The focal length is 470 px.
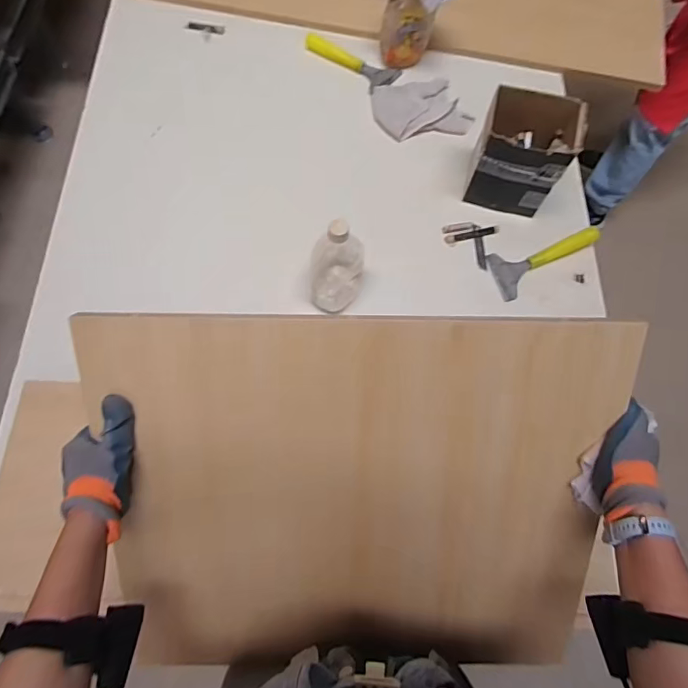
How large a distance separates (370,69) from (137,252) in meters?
0.647

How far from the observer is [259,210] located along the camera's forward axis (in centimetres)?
94.8

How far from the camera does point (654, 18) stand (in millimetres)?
1143

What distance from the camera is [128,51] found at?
1.032 m

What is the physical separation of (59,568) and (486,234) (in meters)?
0.835

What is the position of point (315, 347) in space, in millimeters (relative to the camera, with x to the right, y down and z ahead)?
(-28, 4, 477)

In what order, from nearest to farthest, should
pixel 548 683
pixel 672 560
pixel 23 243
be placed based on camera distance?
pixel 672 560
pixel 548 683
pixel 23 243

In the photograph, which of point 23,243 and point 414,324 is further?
point 23,243

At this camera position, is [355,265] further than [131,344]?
Yes

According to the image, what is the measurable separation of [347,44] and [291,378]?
2.887 feet

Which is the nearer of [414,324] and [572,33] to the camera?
[414,324]

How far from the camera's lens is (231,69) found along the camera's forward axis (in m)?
1.062

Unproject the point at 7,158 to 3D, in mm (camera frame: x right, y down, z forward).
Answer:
(-1198, -659, 1687)

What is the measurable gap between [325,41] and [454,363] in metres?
0.881

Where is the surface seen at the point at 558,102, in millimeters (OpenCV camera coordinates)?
(357, -402, 782)

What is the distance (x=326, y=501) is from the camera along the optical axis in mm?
527

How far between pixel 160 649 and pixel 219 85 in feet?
3.522

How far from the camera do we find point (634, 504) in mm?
446

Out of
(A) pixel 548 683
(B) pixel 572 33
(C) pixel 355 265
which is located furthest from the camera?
(B) pixel 572 33

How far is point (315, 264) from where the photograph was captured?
2.658ft

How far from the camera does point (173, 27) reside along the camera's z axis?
107.9 cm

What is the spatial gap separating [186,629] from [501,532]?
17.52 inches

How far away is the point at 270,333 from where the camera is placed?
1.565ft
